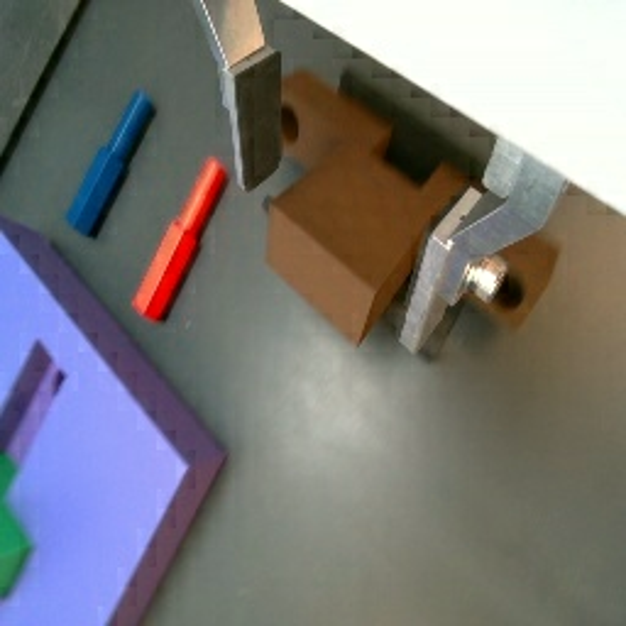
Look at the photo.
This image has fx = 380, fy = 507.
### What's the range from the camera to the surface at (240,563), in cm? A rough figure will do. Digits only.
26

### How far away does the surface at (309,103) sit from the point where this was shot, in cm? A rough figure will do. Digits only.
23

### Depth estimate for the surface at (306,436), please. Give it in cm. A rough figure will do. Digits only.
26

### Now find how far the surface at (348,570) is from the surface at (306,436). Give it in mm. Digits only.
68

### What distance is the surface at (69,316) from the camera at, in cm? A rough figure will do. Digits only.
26

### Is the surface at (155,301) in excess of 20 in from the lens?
No

